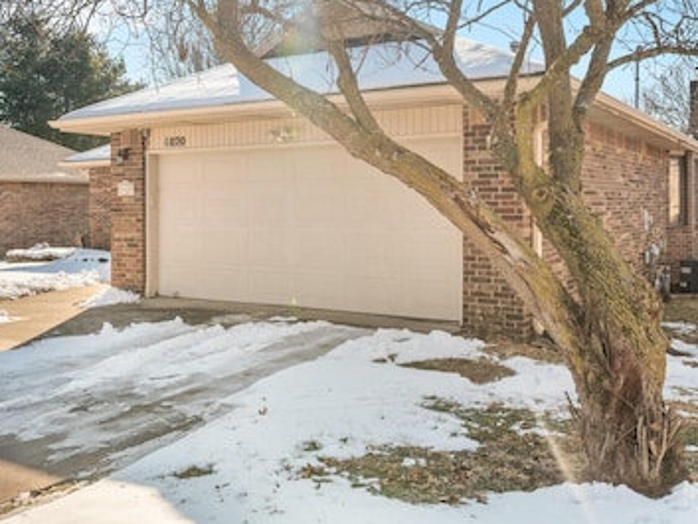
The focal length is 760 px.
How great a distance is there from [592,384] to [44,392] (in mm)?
4183

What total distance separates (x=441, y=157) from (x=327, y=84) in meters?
1.58

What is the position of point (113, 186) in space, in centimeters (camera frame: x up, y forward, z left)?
(112, 1101, 351)

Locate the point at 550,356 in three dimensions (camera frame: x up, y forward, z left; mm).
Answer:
(-894, 7455, -1916)

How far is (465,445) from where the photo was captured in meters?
4.77

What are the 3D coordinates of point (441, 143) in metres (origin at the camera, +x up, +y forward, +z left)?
(1.37, 8.70, -1.06)

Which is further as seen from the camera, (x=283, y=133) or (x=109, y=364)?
(x=283, y=133)

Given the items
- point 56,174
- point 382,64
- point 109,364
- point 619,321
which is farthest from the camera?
point 56,174

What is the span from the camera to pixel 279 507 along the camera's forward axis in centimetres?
373

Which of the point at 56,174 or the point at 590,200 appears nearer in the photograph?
the point at 590,200

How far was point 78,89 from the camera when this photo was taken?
28752 mm

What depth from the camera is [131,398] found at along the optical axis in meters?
5.82

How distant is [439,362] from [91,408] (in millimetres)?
3068

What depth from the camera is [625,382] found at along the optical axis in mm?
3945

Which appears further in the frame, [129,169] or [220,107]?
[129,169]

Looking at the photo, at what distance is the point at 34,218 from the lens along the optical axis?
20905 millimetres

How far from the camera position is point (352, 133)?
409cm

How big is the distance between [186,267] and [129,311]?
49.6 inches

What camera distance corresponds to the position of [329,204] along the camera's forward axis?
9521mm

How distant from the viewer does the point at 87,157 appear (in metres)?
18.3

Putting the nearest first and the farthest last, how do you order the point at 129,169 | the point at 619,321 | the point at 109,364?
the point at 619,321 → the point at 109,364 → the point at 129,169

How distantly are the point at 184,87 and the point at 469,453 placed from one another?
7473 mm

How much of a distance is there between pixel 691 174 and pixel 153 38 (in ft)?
45.7
